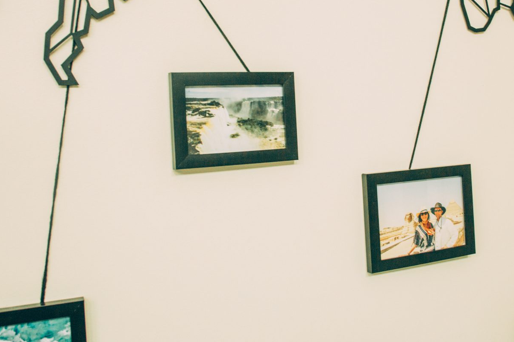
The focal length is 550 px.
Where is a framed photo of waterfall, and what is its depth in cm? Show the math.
Location: (232, 118)
Edges: (170, 122), (296, 116)
Apparent size = √((296 − 170)² + (122 − 116)²) = 126 px
Physical size ≈ 17.9 cm
Distance from the camera = focal length × physical size / apparent size = 550 × 17.9 / 126 = 78.1 cm
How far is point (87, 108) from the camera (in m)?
0.72
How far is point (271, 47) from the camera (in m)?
0.82
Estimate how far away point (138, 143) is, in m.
0.74
